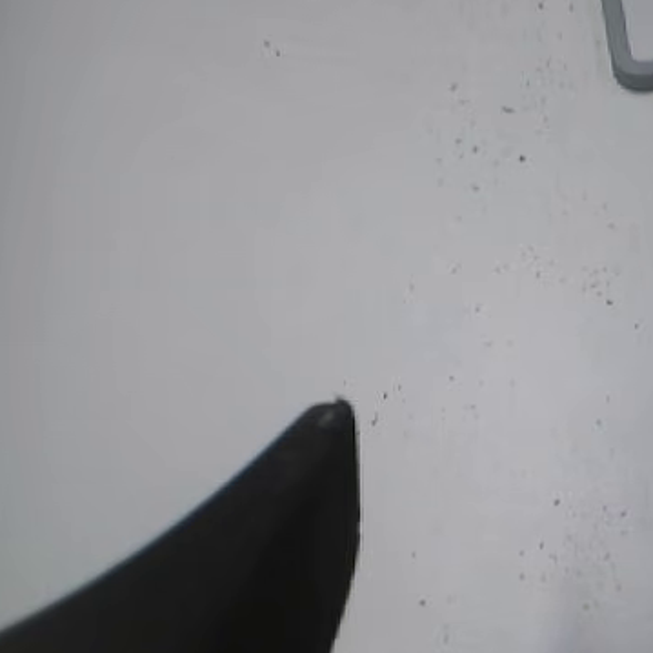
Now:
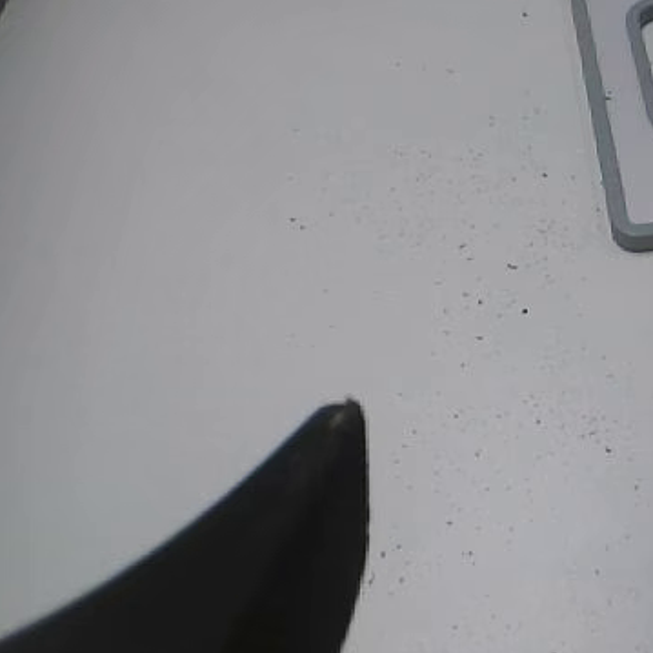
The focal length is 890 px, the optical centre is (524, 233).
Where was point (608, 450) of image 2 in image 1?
[609, 302]
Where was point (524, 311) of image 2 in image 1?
[522, 159]
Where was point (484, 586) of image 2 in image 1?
[488, 438]
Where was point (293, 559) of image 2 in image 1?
on the gripper
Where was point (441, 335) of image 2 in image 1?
[434, 185]
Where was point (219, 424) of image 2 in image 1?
[210, 281]
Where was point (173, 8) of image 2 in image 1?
out of view
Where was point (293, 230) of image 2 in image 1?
[271, 70]
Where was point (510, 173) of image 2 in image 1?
[502, 3]
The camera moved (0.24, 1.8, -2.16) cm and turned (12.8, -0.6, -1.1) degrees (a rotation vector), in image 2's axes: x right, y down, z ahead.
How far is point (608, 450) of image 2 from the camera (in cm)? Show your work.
Same point in image 1: (609, 302)
Lens distortion: small
Corrected for the turn = (609, 302) rotated by (-12.8, 0.6, 1.1) degrees = (619, 511)
Shift in y = 511 - 450 = 61 px
Pixels from centre = 511 - 233 = 278 px
Depth = (focal length · move down - pixels from centre · move ahead) / shift = (890 · 1.8 - 278 · (-2.16)) / 61 = (1602 - (-600.48)) / 61 = 2202.48 / 61 = 36.1 cm
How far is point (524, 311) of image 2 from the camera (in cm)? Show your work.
Same point in image 1: (522, 159)
Lens distortion: small
Corrected for the turn = (522, 159) rotated by (-12.8, 0.6, 1.1) degrees = (531, 359)
Shift in y = 359 - 311 = 48 px
Pixels from centre = 359 - 233 = 126 px
Depth = (focal length · move down - pixels from centre · move ahead) / shift = (890 · 1.8 - 126 · (-2.16)) / 48 = (1602 - (-272.16)) / 48 = 1874.16 / 48 = 39.0 cm
